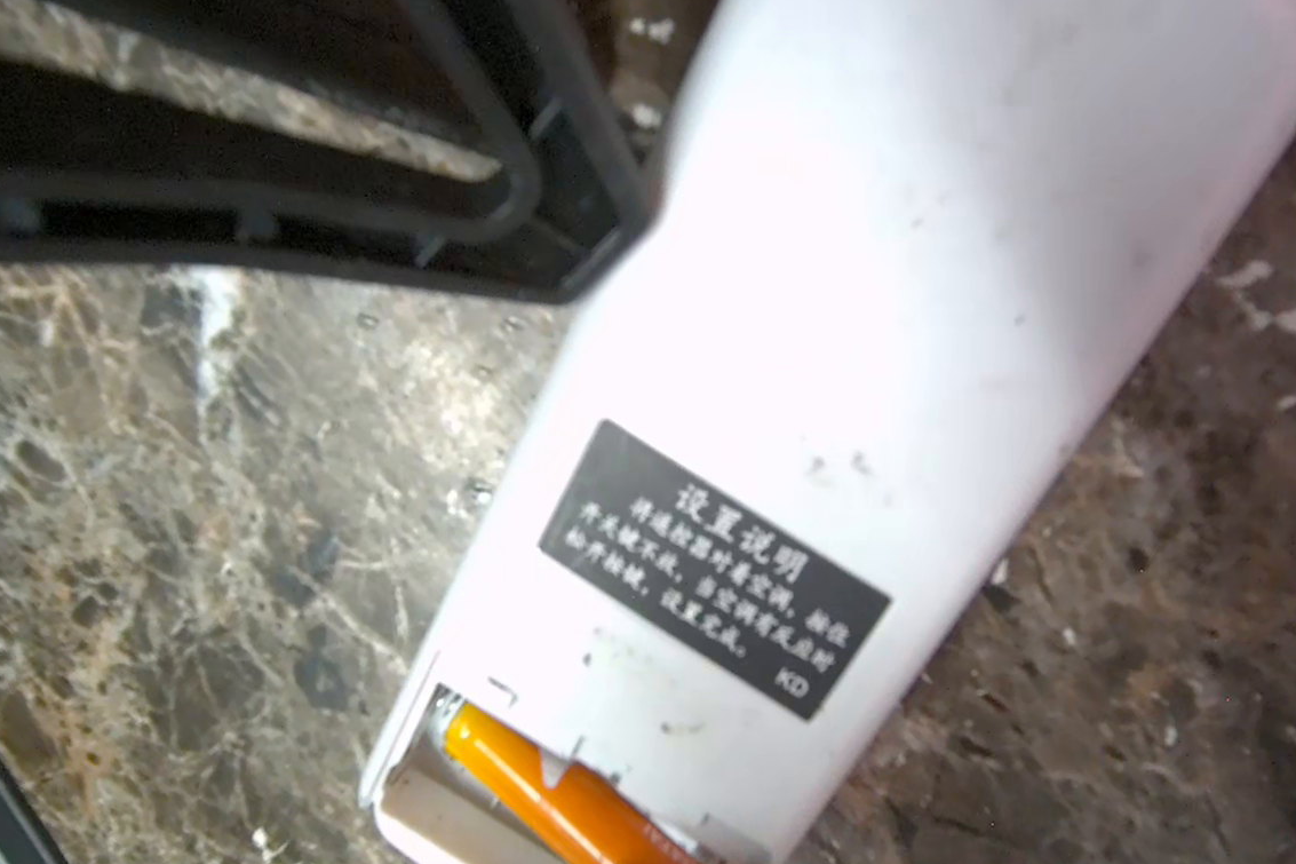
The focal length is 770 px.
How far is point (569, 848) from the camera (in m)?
0.094
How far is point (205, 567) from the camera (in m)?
0.118
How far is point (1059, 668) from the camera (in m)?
0.103
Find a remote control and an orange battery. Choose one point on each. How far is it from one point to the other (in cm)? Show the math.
Remote control: at (893, 253), depth ~ 7.7 cm
Orange battery: at (573, 810), depth ~ 9.4 cm
Difference across the image ~ 6.8 cm
Depth difference = 9.4 - 7.7 = 1.7 cm
Distance = sqrt(difference across the image**2 + depth difference**2) = sqrt(6.8**2 + 1.7**2) = 7.0 cm
